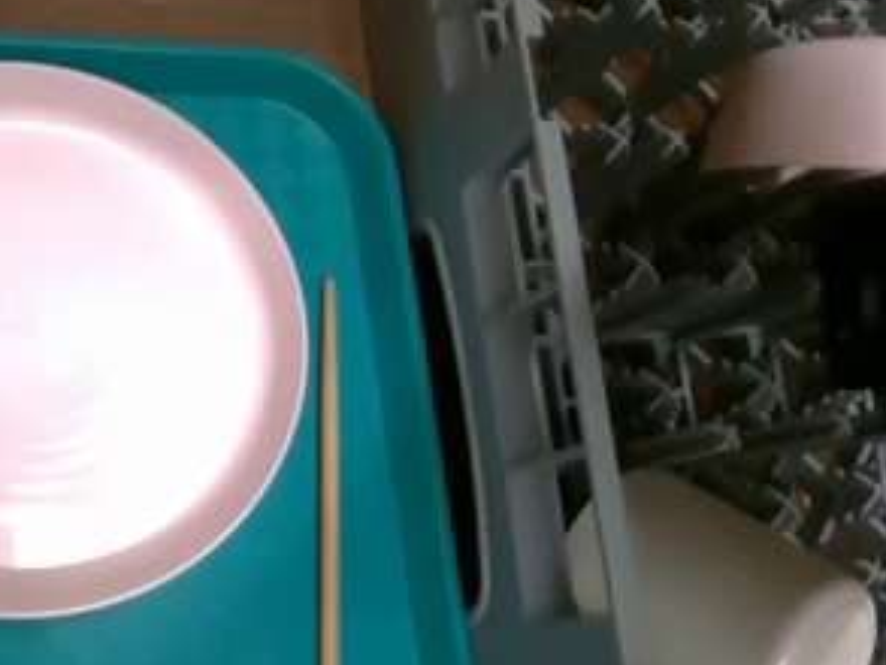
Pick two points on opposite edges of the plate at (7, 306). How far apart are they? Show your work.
Actual size ≈ 18.5 cm
Opposite edges: (9, 64), (9, 615)
Size in pixels = 615 - 64 = 551 px
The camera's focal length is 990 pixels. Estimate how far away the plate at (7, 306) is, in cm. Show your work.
Distance = focal length × actual size / size in pixels = 990 × 18.5 / 551 = 33.2 cm
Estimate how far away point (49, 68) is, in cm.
34.0
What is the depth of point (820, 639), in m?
0.30
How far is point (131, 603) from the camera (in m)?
0.34
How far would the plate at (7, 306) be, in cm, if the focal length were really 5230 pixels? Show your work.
Distance = focal length × actual size / size in pixels = 5230 × 18.5 / 551 = 175.6 cm
